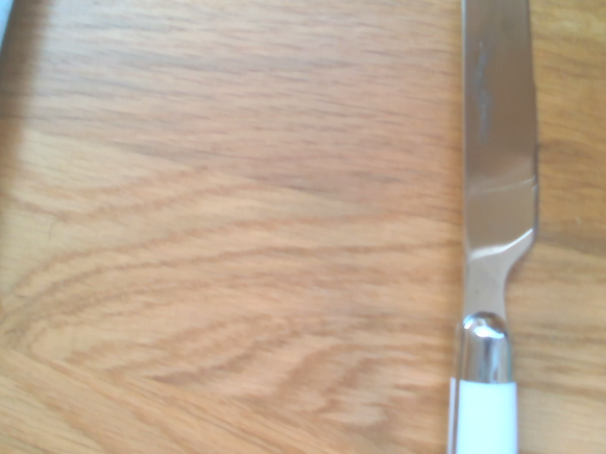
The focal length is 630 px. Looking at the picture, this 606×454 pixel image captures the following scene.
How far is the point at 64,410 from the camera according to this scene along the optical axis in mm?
143

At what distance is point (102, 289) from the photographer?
143 mm

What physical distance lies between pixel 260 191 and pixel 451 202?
43 mm

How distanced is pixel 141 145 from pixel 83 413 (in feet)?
0.200

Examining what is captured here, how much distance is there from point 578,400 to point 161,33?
0.407 feet

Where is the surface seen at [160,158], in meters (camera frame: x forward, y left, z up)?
(0.142, 0.032, 0.016)

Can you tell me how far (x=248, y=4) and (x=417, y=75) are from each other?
41 mm

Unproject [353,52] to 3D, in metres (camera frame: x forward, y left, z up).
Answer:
(0.142, -0.011, 0.039)

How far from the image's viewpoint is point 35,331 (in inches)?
5.63

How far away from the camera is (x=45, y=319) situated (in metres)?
0.143

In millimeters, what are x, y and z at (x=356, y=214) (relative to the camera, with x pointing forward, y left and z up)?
(143, -12, 3)

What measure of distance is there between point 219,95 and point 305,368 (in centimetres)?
6.4

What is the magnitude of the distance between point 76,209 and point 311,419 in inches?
2.77

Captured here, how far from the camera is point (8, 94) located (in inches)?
5.61

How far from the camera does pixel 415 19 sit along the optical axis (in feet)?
0.466

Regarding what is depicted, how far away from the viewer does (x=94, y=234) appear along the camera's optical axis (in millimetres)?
143

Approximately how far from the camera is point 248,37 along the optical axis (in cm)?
14.2

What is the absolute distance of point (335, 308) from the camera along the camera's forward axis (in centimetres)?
14.3
